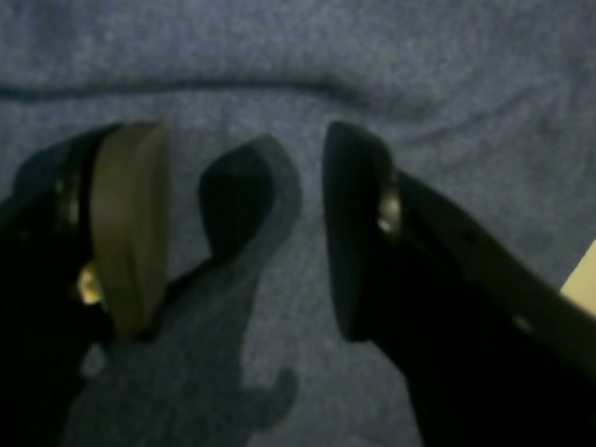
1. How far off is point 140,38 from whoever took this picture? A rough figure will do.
10 centimeters.
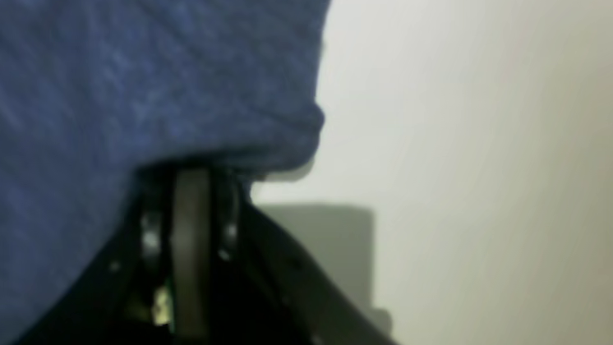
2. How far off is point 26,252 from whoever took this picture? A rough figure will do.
10 centimeters.
